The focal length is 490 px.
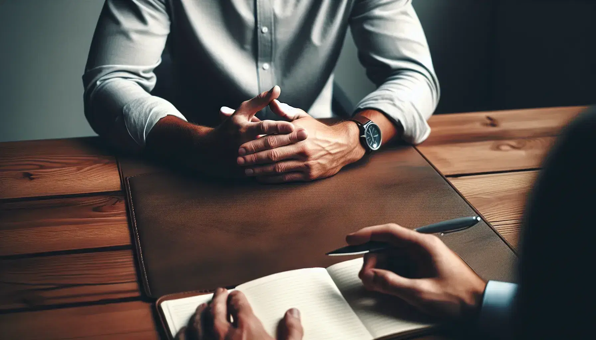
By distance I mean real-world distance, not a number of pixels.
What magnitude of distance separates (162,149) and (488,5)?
81.8 inches

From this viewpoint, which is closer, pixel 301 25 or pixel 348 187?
pixel 348 187

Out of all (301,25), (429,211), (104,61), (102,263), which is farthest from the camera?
(301,25)

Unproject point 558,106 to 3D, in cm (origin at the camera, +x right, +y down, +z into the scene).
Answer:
(116, -28, 218)

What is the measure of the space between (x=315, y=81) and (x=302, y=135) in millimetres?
567

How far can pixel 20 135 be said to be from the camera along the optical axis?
7.32 ft

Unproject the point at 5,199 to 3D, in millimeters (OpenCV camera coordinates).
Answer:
(-498, 50, 833)

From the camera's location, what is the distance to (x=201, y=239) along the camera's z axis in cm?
71

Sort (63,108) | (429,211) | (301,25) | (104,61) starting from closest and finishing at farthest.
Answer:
(429,211)
(104,61)
(301,25)
(63,108)

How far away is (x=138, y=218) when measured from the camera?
76cm

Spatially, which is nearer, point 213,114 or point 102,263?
point 102,263

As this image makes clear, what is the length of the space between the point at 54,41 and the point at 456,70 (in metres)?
1.95

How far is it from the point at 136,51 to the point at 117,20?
8 cm

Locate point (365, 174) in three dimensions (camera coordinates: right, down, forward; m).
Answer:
(0.13, 0.01, 0.92)

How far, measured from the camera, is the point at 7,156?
992 mm

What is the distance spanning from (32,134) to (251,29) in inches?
56.7

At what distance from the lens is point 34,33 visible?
2.06 m

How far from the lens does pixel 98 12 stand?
6.86 feet

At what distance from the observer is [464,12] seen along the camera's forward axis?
2.47 m

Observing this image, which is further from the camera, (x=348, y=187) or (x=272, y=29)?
(x=272, y=29)

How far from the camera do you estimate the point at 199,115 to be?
146 cm

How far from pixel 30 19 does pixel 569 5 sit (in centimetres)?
224

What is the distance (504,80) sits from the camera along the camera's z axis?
99.7 inches
